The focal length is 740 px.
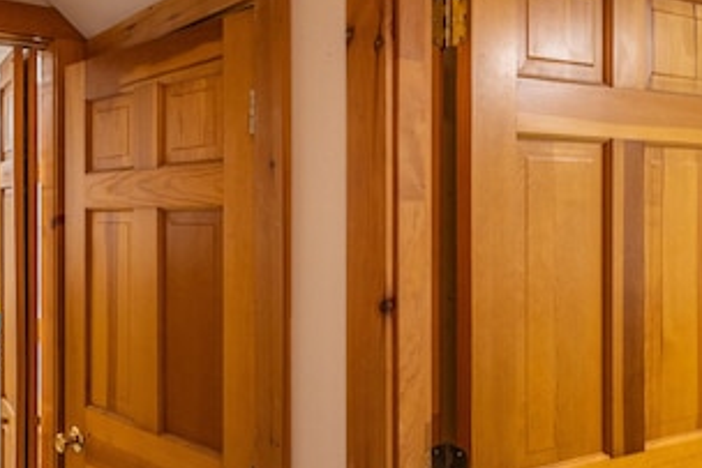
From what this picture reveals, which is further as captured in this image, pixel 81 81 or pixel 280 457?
pixel 81 81

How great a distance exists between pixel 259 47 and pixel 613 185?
2.43 feet

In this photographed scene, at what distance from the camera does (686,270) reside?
5.65ft

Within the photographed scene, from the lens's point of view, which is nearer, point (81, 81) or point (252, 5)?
point (252, 5)

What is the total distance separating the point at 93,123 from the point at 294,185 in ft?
2.66

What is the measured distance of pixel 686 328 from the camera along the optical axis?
1719 mm

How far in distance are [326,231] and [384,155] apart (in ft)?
0.67

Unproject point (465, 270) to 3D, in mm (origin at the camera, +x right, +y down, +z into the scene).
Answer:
(188, 66, 1331)

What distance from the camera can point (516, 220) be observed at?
4.61ft

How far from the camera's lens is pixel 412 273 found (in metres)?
1.30

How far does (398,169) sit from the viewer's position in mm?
1284

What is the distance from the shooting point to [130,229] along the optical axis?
183 cm

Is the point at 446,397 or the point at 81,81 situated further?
the point at 81,81

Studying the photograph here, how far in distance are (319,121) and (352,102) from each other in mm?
112

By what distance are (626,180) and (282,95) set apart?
694mm

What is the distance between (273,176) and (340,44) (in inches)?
10.9

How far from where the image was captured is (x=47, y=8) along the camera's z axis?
2.11m

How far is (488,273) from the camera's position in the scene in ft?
4.41

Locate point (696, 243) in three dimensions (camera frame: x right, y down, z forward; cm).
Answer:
(71, 3, 174)

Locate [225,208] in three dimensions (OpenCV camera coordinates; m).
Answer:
(-0.27, -0.05, 1.57)

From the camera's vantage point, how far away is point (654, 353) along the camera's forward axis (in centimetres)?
165
